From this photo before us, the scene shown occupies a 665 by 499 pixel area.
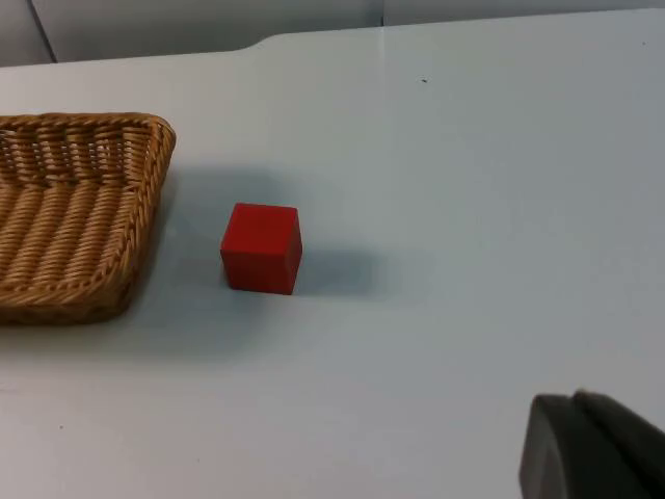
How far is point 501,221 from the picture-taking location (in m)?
0.521

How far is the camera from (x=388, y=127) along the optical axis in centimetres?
61.5

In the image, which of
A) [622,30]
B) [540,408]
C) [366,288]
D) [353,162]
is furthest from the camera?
[622,30]

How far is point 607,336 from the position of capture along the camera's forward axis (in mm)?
443

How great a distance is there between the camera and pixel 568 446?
0.097 meters

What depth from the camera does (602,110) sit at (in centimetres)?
61.3

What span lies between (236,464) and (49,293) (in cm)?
17.1

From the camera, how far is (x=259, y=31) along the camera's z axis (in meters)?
0.770

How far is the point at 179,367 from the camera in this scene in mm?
447

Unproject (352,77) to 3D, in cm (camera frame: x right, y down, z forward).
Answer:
(2.3, -20.3, 67.6)

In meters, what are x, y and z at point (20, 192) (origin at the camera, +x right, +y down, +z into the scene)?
(-0.273, -0.066, 0.562)

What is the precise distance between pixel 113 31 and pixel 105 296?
45.0 centimetres

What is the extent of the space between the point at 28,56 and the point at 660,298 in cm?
74.7

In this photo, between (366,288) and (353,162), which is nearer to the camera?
(366,288)

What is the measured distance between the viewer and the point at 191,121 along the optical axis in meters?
0.640

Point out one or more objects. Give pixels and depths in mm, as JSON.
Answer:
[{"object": "cube", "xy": [261, 248], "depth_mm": 452}]

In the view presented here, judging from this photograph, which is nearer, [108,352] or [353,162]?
[108,352]

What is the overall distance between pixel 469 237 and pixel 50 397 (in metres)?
0.333
